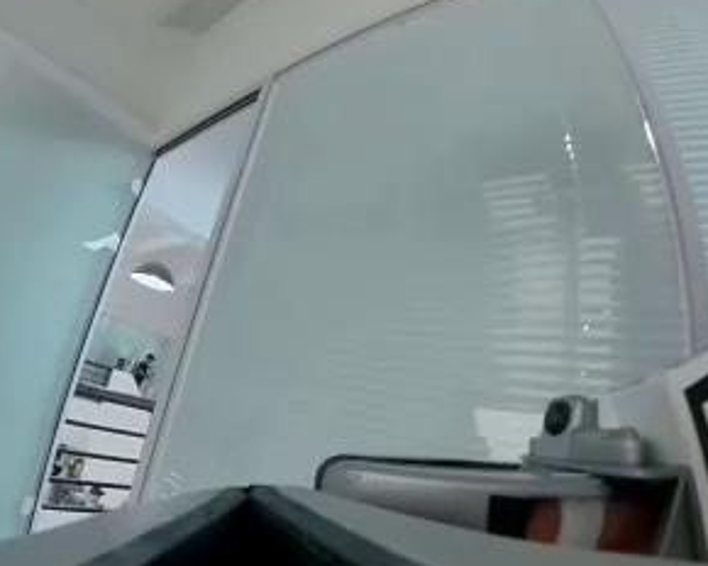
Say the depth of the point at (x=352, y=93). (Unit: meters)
1.081 m.
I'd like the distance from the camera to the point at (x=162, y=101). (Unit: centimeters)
209.2 cm.
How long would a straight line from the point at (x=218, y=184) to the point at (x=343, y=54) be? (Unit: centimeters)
115.9 cm.
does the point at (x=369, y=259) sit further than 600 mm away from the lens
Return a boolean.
True
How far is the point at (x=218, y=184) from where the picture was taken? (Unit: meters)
2.043 m.
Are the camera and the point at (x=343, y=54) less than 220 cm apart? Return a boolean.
True
